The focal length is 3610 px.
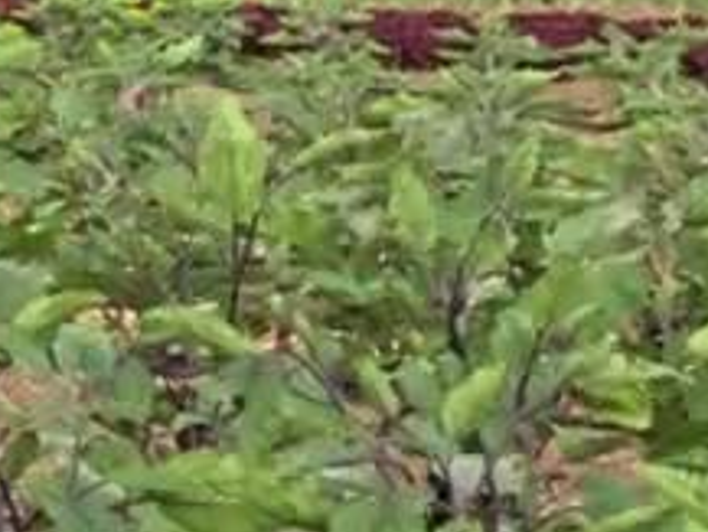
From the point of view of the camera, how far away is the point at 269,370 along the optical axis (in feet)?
12.6

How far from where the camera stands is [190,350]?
5067mm

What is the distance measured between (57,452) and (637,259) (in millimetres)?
1260

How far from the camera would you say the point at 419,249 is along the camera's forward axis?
4.18 m

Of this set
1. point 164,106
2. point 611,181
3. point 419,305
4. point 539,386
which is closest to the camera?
point 539,386

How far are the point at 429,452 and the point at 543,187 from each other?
209 centimetres

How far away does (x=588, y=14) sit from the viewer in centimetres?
1498

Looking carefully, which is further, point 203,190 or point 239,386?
point 203,190

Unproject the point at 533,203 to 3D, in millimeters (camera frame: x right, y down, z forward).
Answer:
(255, -88, 5128)

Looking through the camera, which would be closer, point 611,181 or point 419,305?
point 419,305

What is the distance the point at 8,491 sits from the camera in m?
3.53

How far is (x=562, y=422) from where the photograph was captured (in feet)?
13.0

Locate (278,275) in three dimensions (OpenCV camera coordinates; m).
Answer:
(-0.10, 0.01, 4.83)

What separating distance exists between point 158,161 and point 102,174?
145mm

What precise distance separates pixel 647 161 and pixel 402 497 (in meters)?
2.20

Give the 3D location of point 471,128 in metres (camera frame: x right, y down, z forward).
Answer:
(0.19, -0.22, 5.74)

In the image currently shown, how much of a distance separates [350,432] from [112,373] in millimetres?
324

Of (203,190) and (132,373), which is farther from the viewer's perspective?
(203,190)

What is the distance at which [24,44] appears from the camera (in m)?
6.96

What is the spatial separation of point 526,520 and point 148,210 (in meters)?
2.04

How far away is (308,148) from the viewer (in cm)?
561

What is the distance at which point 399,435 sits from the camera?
3.46 metres

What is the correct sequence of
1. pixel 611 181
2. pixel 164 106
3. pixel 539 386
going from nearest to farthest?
pixel 539 386
pixel 611 181
pixel 164 106
